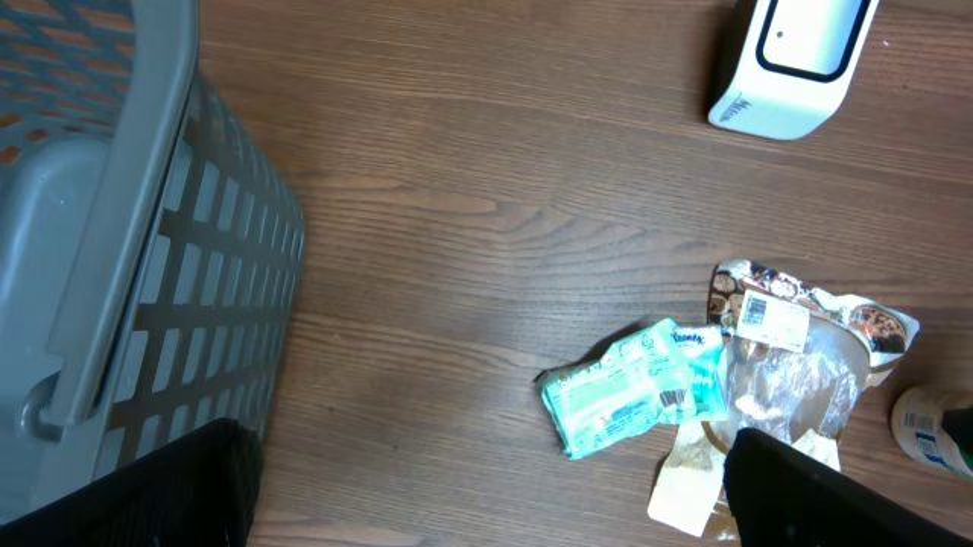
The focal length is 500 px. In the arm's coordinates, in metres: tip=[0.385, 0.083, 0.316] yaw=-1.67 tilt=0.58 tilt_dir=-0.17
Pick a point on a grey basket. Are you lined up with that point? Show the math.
Grey basket: pixel (154, 218)
Where the gripper would land: (468, 360)
Gap right in the image: about -0.103 m
Gap up in the image: about 0.057 m
Image right, in the arm's axes = (cos(yaw), sin(yaw)) = (cos(-1.67), sin(-1.67)) = (-0.099, -0.995)
Image up, in the arm's axes = (-sin(yaw), cos(yaw)) = (0.995, -0.099)
Move = gap right * image right + gap up * image up = -0.103 * (-0.099, -0.995) + 0.057 * (0.995, -0.099) = (0.067, 0.097) m
New position = tip + move = (0.385, 0.083) + (0.067, 0.097) = (0.452, 0.180) m
Distance to move = sqrt(0.067^2 + 0.097^2) = 0.118 m
Lined up (within 0.02 m)? 0.118 >= 0.02, so no
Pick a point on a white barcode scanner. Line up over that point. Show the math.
White barcode scanner: pixel (795, 40)
Where the gripper would land: (468, 360)
Gap right in the image: about 0.246 m
Gap up in the image: about 0.249 m
Image right, in the arm's axes = (cos(yaw), sin(yaw)) = (cos(-1.67), sin(-1.67)) = (-0.099, -0.995)
Image up, in the arm's axes = (-sin(yaw), cos(yaw)) = (0.995, -0.099)
Move = gap right * image right + gap up * image up = 0.246 * (-0.099, -0.995) + 0.249 * (0.995, -0.099) = (0.223, -0.269) m
New position = tip + move = (0.385, 0.083) + (0.223, -0.269) = (0.608, -0.186) m
Distance to move = sqrt(0.223^2 + (-0.269)^2) = 0.349 m
Lined up before moving (within 0.02 m)? 0.349 >= 0.02, so no
